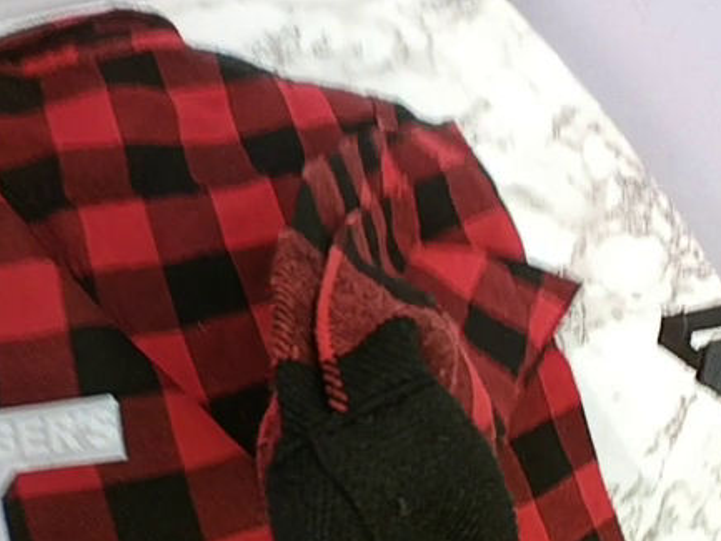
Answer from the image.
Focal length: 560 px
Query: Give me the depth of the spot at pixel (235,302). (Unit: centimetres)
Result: Roughly 29.6 cm.
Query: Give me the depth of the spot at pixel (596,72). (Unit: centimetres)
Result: Roughly 61.9 cm.
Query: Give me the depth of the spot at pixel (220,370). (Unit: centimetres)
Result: Roughly 27.5 cm.
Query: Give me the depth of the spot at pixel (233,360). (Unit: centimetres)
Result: Roughly 28.0 cm.
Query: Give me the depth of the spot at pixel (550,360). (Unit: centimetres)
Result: Roughly 34.7 cm.
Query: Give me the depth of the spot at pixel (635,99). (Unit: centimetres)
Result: Roughly 58.9 cm.
